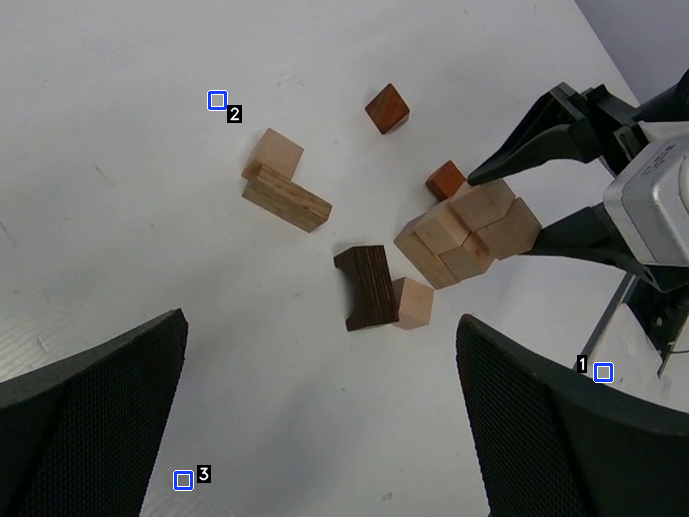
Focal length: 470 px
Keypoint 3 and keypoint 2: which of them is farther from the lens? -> keypoint 2
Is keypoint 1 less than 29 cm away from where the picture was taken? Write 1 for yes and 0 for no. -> 0
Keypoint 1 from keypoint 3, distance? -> roughly 43.3 cm
